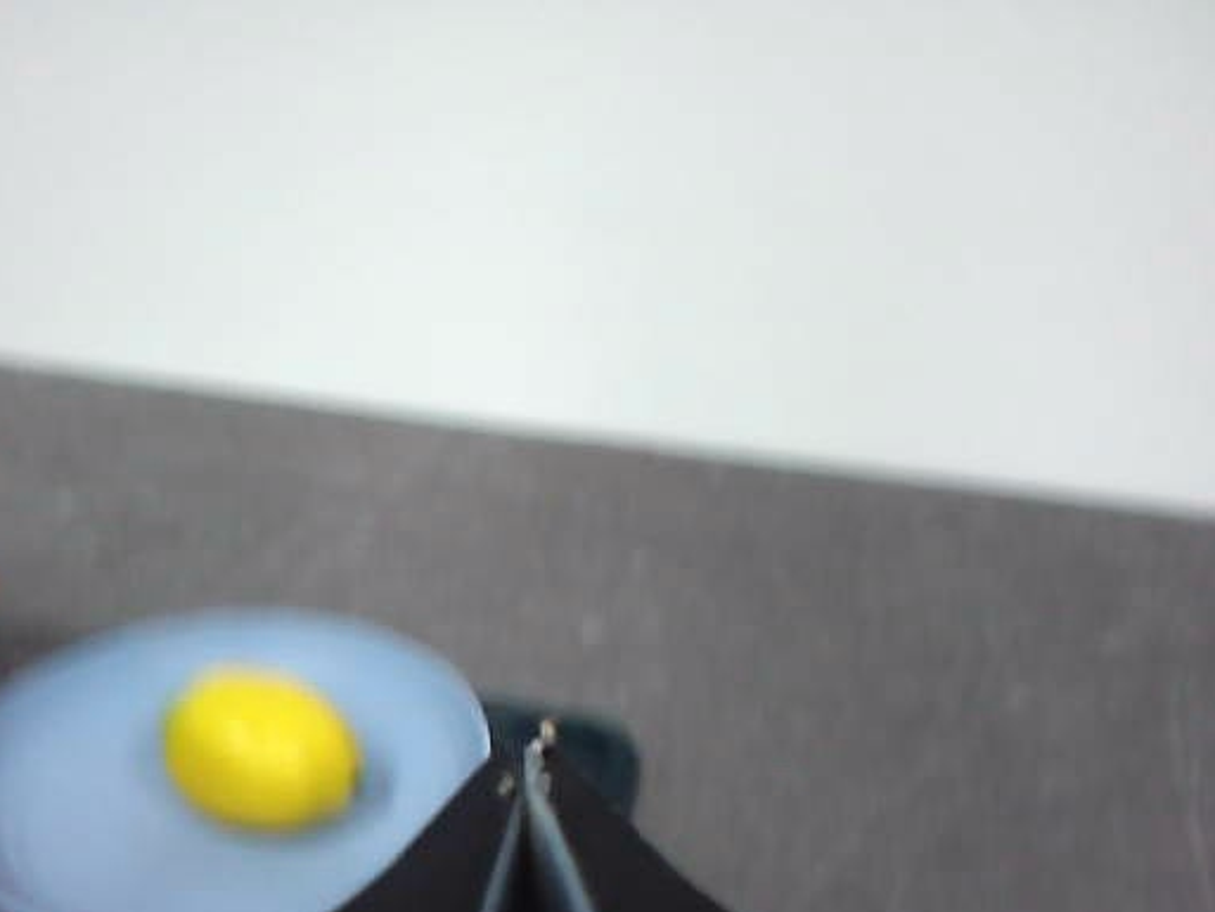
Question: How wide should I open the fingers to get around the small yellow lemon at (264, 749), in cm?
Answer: Maybe 6.8 cm.

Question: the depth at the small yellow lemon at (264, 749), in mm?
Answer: About 374 mm.

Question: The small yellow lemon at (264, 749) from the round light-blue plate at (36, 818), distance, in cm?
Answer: About 9.4 cm apart.

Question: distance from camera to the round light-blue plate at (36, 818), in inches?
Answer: The round light-blue plate at (36, 818) sits about 15.5 in away.

